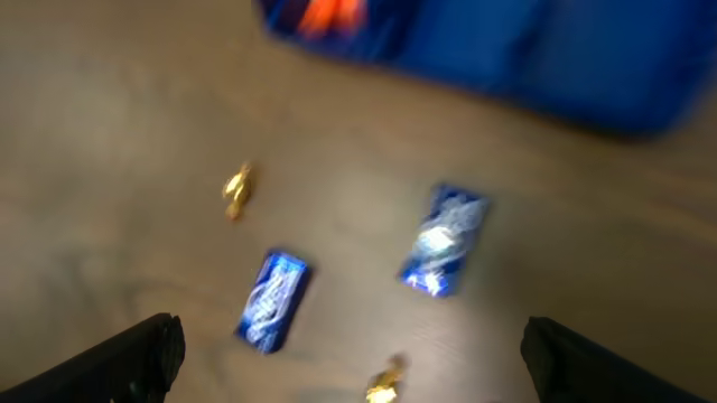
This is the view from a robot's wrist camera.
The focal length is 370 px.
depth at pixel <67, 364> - 2.7 inches
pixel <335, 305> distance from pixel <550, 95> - 9.1 inches
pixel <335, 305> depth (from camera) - 11.9 inches
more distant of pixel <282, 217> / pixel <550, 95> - pixel <282, 217>
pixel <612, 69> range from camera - 10.4 inches
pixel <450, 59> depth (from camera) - 11.6 inches
